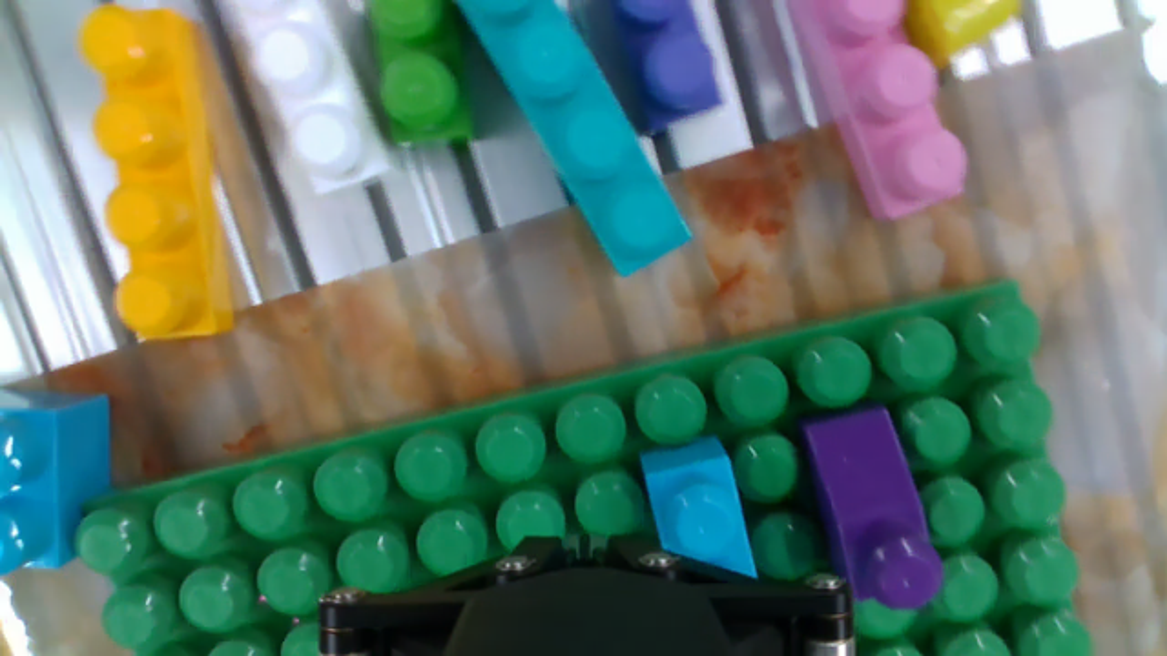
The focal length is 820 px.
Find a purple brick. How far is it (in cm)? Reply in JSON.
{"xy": [885, 556], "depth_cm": 28.8}
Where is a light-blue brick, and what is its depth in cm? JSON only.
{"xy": [55, 425], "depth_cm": 31.7}
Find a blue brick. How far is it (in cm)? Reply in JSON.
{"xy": [529, 37], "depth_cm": 28.6}
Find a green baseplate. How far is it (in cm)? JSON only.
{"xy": [374, 511], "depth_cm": 33.1}
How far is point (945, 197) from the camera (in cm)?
32.2
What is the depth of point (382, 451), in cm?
33.0
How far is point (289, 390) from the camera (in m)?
0.353
